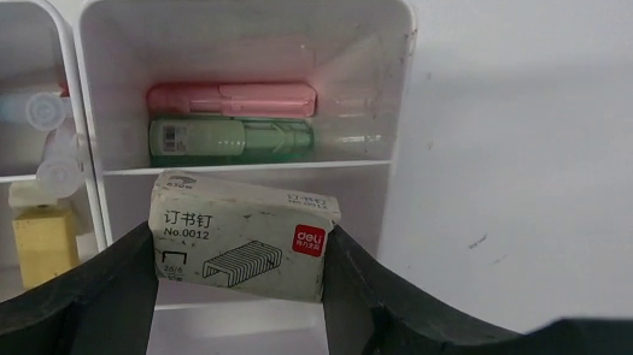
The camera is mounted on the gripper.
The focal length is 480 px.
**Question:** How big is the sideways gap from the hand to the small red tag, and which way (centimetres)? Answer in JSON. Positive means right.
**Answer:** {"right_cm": 2.1}

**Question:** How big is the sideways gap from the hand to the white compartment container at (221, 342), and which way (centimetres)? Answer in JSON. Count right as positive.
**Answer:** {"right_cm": -1.3}

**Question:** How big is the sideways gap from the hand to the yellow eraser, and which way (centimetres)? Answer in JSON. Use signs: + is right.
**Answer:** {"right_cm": -8.2}

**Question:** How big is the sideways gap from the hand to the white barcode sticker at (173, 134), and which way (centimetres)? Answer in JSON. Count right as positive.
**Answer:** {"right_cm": -3.6}

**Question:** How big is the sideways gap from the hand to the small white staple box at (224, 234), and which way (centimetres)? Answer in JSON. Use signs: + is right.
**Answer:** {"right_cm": -0.3}

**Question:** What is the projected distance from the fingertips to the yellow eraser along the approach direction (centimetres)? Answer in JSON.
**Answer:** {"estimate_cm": 2.5}

